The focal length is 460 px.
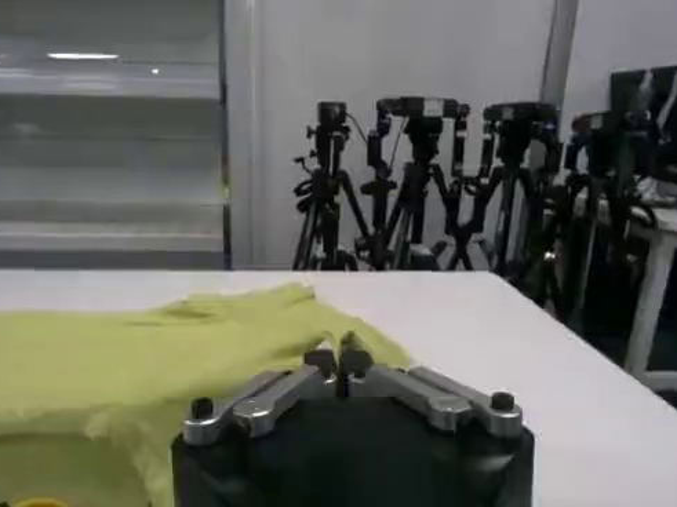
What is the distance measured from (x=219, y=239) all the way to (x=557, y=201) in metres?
0.956

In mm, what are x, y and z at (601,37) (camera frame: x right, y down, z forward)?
(955, -781, 1681)

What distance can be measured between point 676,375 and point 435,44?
1338 millimetres

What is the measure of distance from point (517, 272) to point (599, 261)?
0.731ft

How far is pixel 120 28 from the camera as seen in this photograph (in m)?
1.365

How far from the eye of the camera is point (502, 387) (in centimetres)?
40.3

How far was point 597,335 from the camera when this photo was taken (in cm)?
141.6

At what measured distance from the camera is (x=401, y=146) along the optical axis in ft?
5.354

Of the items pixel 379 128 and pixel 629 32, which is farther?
pixel 629 32

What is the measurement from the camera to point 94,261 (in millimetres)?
1426

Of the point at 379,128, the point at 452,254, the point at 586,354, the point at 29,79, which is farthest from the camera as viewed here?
the point at 452,254

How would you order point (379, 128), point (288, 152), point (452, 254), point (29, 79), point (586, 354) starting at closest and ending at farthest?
point (586, 354), point (29, 79), point (379, 128), point (452, 254), point (288, 152)

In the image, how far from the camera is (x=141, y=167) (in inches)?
56.48

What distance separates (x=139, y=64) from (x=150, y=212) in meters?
0.469

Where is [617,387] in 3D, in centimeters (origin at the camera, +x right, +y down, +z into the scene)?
(25.0, 12.1, 41.0)

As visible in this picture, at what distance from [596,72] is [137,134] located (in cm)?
163.7

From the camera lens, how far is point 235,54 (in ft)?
3.133

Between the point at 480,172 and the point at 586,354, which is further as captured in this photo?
the point at 480,172

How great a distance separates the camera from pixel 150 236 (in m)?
1.121

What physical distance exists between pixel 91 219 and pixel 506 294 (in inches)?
43.83

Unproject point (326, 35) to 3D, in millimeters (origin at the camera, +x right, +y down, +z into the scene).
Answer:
(-44, -752, 1584)

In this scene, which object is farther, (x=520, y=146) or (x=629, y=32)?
(x=629, y=32)

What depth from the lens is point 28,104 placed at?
135.7 centimetres
